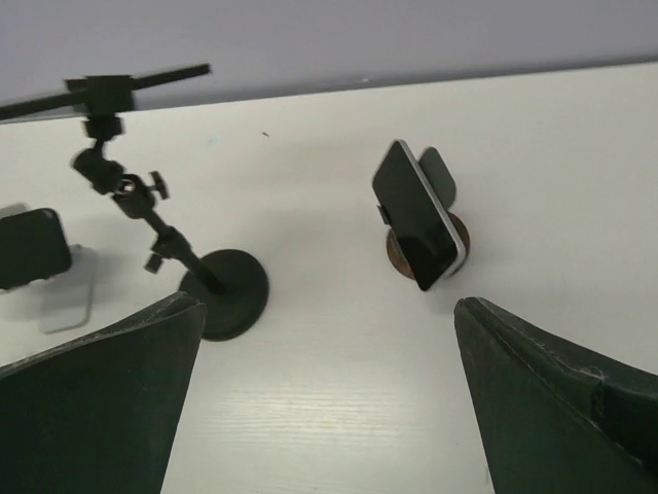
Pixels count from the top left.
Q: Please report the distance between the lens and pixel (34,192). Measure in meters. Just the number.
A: 0.680
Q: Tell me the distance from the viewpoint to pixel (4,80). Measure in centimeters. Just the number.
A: 71.0
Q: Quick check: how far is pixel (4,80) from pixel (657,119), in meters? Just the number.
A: 0.940
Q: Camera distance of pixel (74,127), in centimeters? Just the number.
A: 73.0
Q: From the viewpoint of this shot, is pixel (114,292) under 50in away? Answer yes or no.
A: Yes
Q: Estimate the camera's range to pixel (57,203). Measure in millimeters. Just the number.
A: 659
